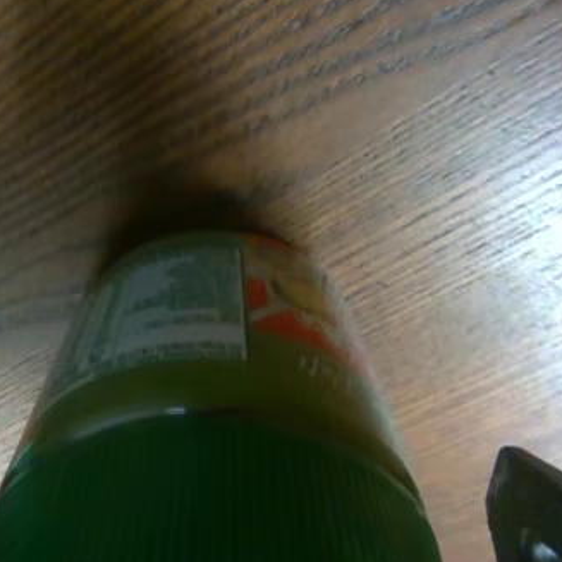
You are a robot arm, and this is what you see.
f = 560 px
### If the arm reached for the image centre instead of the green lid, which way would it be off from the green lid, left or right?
right

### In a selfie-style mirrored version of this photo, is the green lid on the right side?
yes

